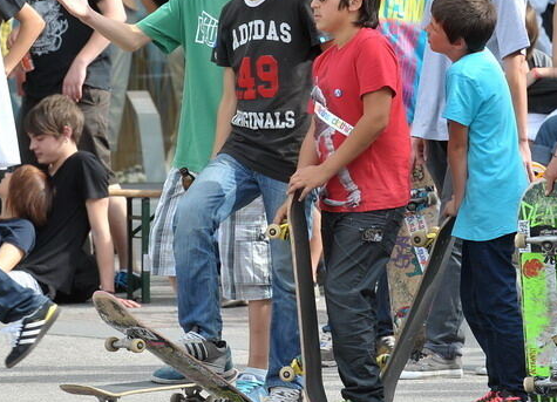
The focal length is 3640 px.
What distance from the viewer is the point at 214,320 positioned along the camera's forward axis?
43.3ft

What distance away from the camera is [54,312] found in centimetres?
1487

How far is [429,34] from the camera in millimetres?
13325

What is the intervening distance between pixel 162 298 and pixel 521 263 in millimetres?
10370

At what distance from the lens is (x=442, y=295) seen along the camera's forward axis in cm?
1517

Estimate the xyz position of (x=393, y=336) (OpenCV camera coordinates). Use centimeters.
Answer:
(49, 58, 1553)

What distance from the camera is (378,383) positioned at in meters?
12.4

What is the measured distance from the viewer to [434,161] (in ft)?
48.9

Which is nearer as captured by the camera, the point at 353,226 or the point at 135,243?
the point at 353,226

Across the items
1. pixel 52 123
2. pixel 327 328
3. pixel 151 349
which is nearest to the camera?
pixel 151 349

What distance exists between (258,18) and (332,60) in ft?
2.52

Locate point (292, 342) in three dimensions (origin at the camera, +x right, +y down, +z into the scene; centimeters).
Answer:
(5, 50, 1292)

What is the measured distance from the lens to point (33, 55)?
21.2 m

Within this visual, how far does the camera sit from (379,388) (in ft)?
40.7

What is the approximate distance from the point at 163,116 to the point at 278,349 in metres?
13.3

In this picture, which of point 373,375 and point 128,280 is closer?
point 373,375

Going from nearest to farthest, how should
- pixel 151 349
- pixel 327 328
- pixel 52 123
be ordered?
pixel 151 349, pixel 327 328, pixel 52 123

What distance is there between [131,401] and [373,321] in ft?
5.08

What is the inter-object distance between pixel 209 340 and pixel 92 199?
7590 millimetres

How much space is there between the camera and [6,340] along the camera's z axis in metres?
18.0

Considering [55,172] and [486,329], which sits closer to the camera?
[486,329]

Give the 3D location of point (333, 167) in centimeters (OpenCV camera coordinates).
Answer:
(18, -11, 1209)

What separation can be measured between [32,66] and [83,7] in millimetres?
6443
